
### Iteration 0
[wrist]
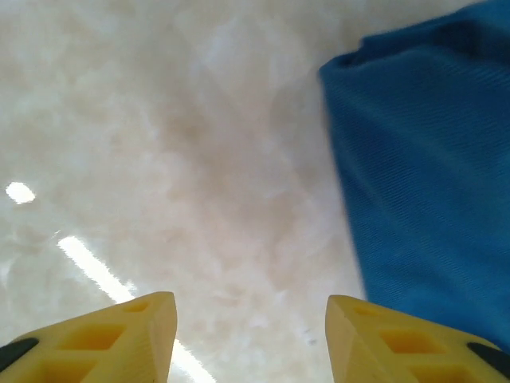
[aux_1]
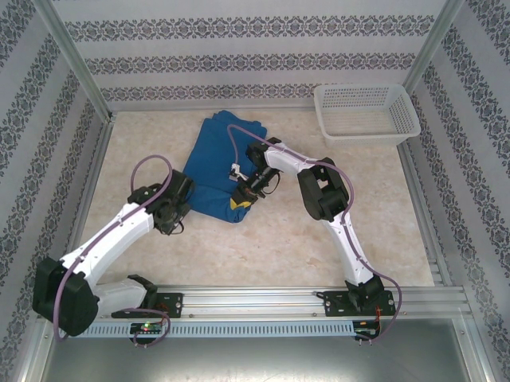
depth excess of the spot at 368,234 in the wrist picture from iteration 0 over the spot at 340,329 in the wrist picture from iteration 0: 4.4 inches

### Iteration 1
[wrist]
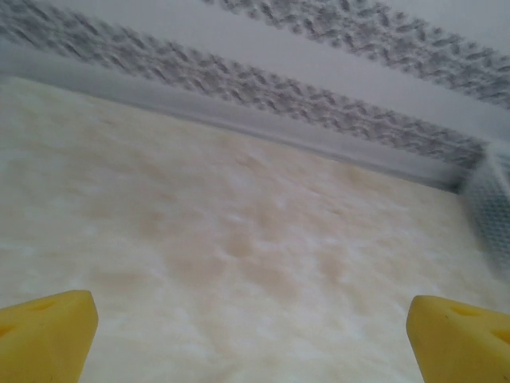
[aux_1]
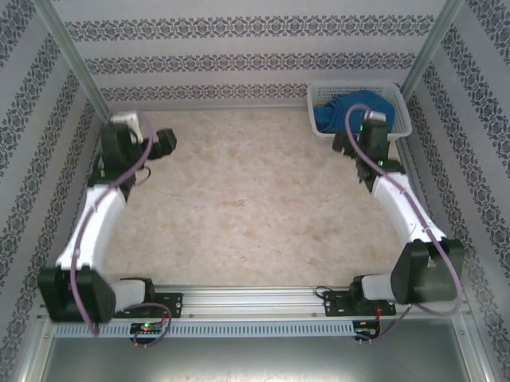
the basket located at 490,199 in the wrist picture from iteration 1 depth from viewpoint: 22.6 inches
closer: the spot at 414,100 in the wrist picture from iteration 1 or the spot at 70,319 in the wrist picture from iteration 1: the spot at 70,319 in the wrist picture from iteration 1
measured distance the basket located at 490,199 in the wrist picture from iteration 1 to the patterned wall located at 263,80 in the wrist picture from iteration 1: 18.7 inches
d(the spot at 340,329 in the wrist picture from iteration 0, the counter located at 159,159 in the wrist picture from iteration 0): 5.2 inches
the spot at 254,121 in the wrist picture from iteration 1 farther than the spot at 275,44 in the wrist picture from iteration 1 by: 3.8 inches
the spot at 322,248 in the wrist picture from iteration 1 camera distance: 17.1 inches
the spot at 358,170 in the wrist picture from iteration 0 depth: 6.8 inches
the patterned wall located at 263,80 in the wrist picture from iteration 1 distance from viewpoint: 18.4 inches
